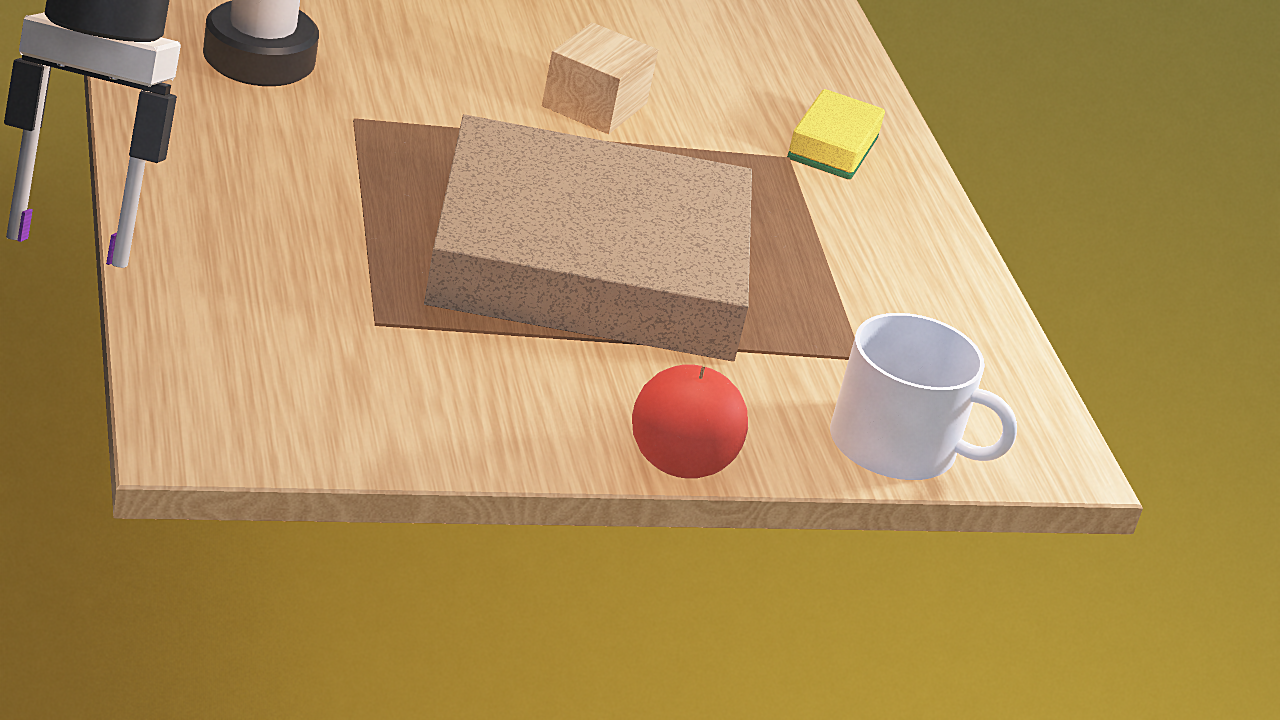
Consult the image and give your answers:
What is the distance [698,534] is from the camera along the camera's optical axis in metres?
2.706

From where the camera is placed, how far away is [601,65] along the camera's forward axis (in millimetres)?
2093

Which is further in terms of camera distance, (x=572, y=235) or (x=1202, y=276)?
(x=1202, y=276)

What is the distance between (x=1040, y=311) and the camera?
10.508 ft

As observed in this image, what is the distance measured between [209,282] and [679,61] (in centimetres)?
56.8

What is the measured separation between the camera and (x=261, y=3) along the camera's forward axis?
2.044 m

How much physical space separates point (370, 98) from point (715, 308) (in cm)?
40.4

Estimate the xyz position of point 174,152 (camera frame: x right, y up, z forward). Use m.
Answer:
(-0.353, 0.157, 1.963)

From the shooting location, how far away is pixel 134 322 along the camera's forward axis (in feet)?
5.817

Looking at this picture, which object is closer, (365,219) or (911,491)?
(911,491)

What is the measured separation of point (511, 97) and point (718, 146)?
0.175 metres

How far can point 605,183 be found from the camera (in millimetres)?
1942

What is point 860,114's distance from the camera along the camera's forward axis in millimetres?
2159

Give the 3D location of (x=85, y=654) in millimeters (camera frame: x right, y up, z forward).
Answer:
(-511, -271, 2386)

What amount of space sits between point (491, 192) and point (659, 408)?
0.277 meters

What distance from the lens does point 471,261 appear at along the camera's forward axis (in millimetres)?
1829

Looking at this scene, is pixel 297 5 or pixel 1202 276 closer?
pixel 297 5
